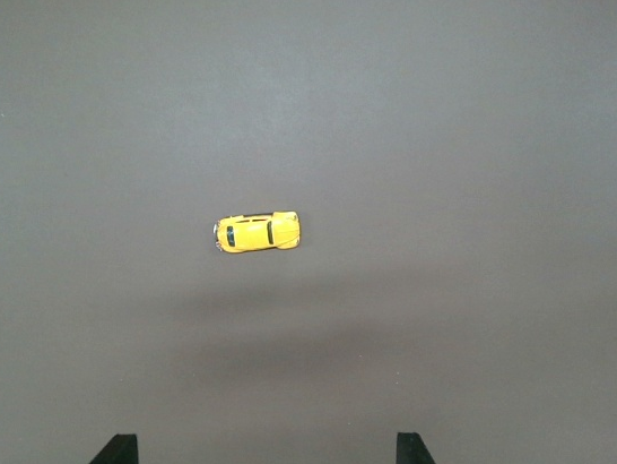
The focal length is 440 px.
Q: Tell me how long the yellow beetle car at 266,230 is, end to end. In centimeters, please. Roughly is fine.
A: around 11 centimeters
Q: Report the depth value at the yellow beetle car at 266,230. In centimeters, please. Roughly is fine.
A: around 55 centimeters
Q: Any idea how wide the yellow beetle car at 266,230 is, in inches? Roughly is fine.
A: around 2 inches
